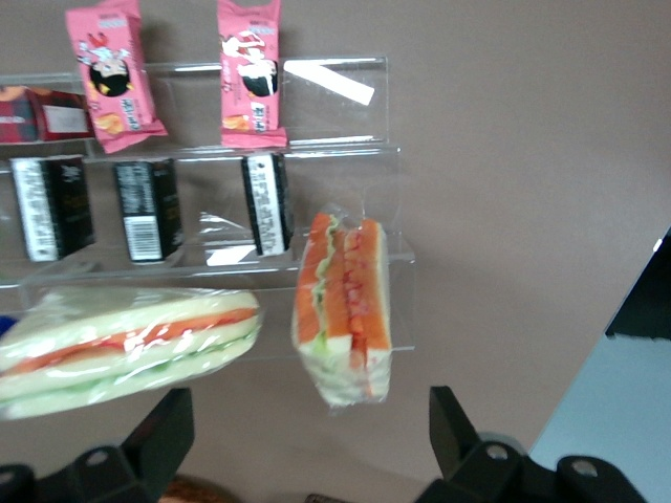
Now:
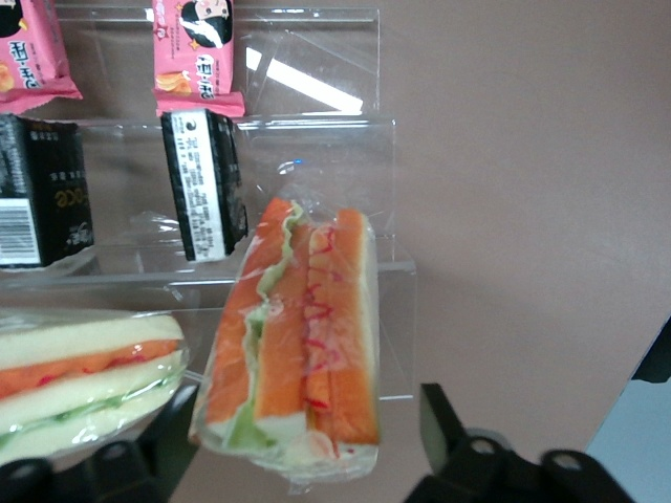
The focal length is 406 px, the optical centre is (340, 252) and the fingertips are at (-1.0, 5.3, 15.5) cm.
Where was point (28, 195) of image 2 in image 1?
[155, 213]
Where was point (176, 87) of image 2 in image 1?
[238, 126]
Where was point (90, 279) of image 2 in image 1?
[188, 268]
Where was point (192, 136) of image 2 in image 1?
[262, 172]
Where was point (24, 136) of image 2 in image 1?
[152, 174]
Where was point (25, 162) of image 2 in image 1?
[153, 192]
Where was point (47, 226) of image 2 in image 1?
[164, 233]
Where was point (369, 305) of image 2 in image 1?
[383, 282]
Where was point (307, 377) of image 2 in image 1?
[351, 320]
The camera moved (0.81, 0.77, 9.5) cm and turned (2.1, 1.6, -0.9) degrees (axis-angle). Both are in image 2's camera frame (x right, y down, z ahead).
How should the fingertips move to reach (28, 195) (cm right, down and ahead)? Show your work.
In image 1: (155, 213)
Lens distortion: small
Without the rotation = (155, 213) rotated by (-2.1, -1.6, 0.9) degrees = (142, 225)
Disparity in x = 142 - 28 = 114 px
Pixels from centre = 142 - 340 = -198 px
Depth = (focal length * move right - pixels from centre * move ahead) / disparity = (406 * 0.81 - (-198) * 9.5) / 114 = (328.86 - (-1881)) / 114 = 2209.86 / 114 = 19.4 cm
Right of the camera: about -15.1 cm
Down from the camera: about -2.7 cm
From the fingertips = (right, down, depth) - fingertips = (-15.1, -2.7, 19.4) - (-1.0, 5.3, 15.5) = (-14.1, -8.0, 3.9) cm
Between the fingers? no
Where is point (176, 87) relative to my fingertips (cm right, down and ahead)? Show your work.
In image 1: (238, 126)
Lens distortion: small
Without the rotation = (238, 126) rotated by (-2.1, -1.6, 0.9) degrees = (229, 140)
Disparity in x = 229 - 176 = 53 px
Pixels from centre = 229 - 340 = -111 px
Depth = (focal length * move right - pixels from centre * move ahead) / disparity = (406 * 0.81 - (-111) * 9.5) / 53 = (328.86 - (-1054.5)) / 53 = 1383.36 / 53 = 26.1 cm
Right of the camera: about -10.6 cm
Down from the camera: about -10.7 cm
From the fingertips = (right, down, depth) - fingertips = (-10.6, -10.7, 26.1) - (-1.0, 5.3, 15.5) = (-9.6, -16.0, 10.6) cm
Between the fingers? no
